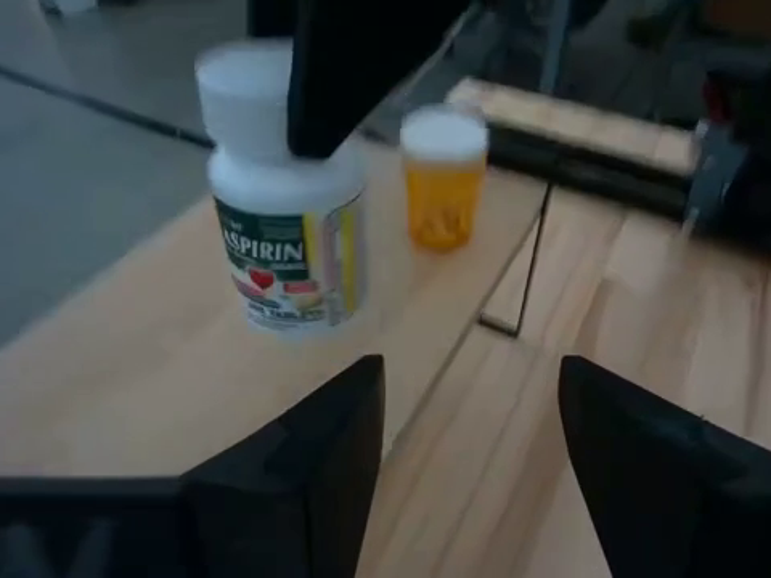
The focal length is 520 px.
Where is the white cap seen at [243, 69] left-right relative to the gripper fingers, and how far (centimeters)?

Left: 6.4 centimetres

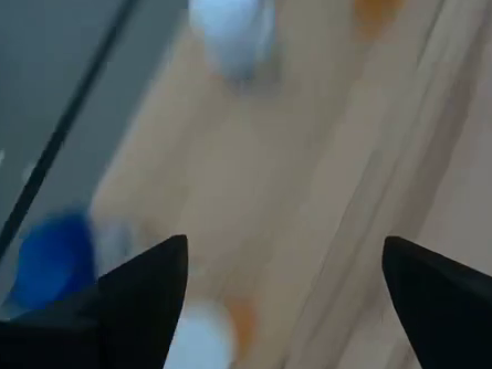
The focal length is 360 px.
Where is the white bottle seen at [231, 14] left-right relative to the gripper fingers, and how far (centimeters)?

Left: 2.8 centimetres

